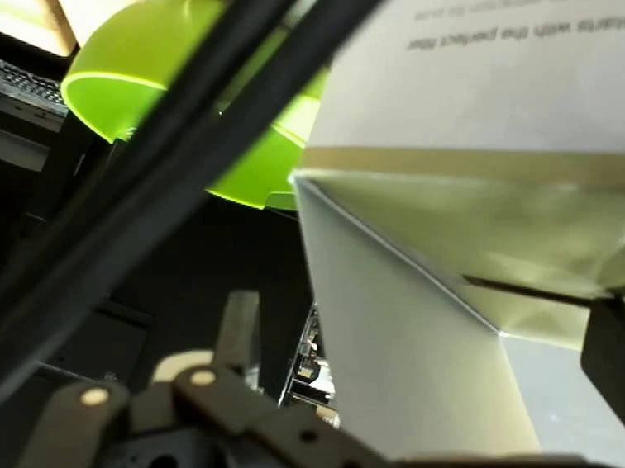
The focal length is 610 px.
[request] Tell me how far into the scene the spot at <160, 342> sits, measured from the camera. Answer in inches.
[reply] Depth: 51.9 in.
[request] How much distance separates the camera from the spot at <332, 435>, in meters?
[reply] I'd say 0.091 m.
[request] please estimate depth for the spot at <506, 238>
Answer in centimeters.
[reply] Estimated at 13.8 cm.
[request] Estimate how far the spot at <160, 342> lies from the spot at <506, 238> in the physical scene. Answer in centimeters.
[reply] Just about 126.2 cm.
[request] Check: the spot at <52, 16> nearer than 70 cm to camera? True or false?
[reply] true
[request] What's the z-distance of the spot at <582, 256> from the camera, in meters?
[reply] It's roughly 0.133 m from the lens.
